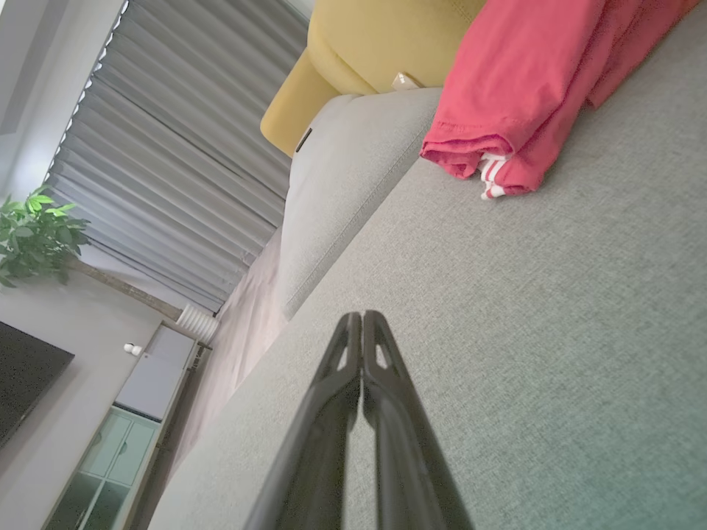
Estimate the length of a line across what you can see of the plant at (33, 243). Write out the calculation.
Actual span ≈ 79.3 cm
Edges: (6, 287), (59, 204)
Span in pixels = √((59 - 6)² + (287 - 204)²) = 98 px
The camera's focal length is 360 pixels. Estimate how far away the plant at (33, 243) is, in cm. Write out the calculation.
Depth = focal length · actual span / span in pixels = 360 · 79.3 / 98 = 291.3 cm
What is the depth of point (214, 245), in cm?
400.0
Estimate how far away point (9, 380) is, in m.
2.191
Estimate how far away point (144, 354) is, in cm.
271.5
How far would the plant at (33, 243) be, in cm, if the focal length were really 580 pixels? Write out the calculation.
Depth = focal length · actual span / span in pixels = 580 · 79.3 / 98 = 469.3 cm
